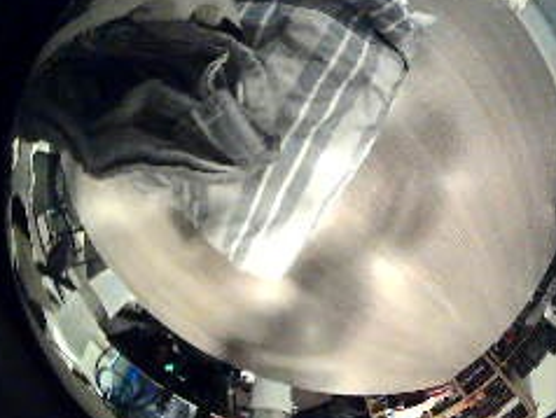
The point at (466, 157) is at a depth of 124 mm.
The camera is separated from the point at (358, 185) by 155 mm.
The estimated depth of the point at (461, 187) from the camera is 134 mm.
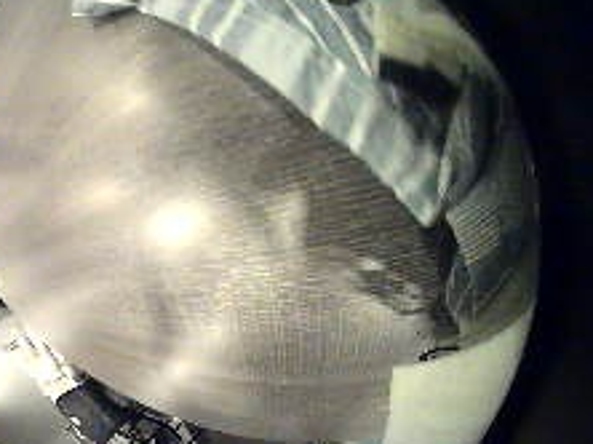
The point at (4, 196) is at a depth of 63 mm.
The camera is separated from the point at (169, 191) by 81 mm.
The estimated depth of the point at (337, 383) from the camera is 108 mm.
